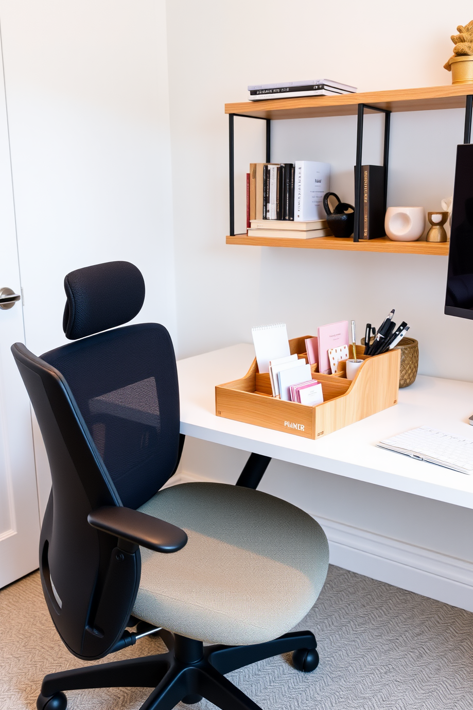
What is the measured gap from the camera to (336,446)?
1.39 meters

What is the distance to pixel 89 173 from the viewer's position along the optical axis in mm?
2190

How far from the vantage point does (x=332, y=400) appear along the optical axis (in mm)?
1456

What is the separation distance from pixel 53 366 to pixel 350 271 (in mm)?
1151

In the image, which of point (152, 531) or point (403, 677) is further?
point (403, 677)

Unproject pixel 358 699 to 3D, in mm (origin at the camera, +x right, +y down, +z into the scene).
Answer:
(314, 885, 1662)

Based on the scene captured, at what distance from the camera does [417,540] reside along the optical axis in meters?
2.09

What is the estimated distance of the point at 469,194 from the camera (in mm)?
1526

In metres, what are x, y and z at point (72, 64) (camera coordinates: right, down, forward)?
(-0.52, -0.93, 2.08)

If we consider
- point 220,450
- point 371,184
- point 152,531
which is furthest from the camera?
point 220,450

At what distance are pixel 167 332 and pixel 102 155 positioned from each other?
96cm

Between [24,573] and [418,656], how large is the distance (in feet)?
4.21

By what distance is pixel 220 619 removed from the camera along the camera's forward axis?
1.20 metres

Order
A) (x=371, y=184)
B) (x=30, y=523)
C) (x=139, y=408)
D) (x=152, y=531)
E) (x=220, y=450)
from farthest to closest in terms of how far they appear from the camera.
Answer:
(x=220, y=450) > (x=30, y=523) > (x=371, y=184) > (x=139, y=408) > (x=152, y=531)

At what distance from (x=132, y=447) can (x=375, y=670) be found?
95 centimetres

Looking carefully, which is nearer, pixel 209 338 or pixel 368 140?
pixel 368 140

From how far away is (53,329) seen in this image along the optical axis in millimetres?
2156

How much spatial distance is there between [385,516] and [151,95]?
66.8 inches

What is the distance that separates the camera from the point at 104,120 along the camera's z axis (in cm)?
222

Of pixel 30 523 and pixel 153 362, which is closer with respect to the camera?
pixel 153 362

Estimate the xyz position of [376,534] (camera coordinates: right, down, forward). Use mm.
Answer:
(471, 604, 2178)

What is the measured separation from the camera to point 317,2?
198 centimetres

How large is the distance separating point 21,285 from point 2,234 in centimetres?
17
